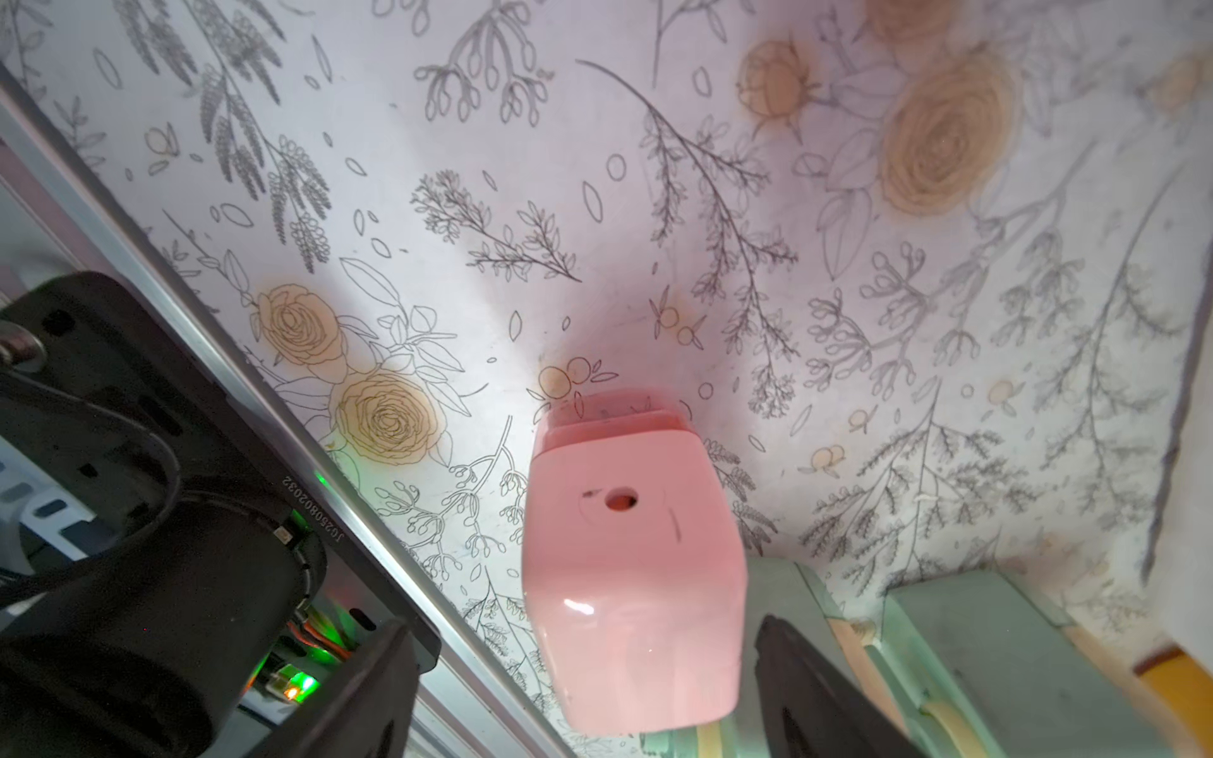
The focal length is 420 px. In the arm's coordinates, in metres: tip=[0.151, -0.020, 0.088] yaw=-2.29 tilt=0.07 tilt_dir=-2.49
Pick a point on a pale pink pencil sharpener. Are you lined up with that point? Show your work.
Pale pink pencil sharpener: at (630, 558)
Spot straight below the gripper: (590, 623)
Offset right in the picture ≈ 0.010 m
Offset up in the picture ≈ 0.013 m
Picture right, in the arm's axes = (cos(yaw), sin(yaw)) = (cos(-2.29), sin(-2.29)) = (-0.659, -0.752)
Picture up, in the arm's axes = (-sin(yaw), cos(yaw)) = (0.752, -0.659)
Move = offset right × picture right + offset up × picture up = 0.010 × (-0.659, -0.752) + 0.013 × (0.752, -0.659) = (0.003, -0.016) m
Target = tip + move = (0.151, -0.020) + (0.003, -0.016) = (0.154, -0.036) m
Distance to move = √(0.003² + (-0.016)²) = 0.016 m
Lined up (within 0.02 m)? 0.016 < 0.02, so yes
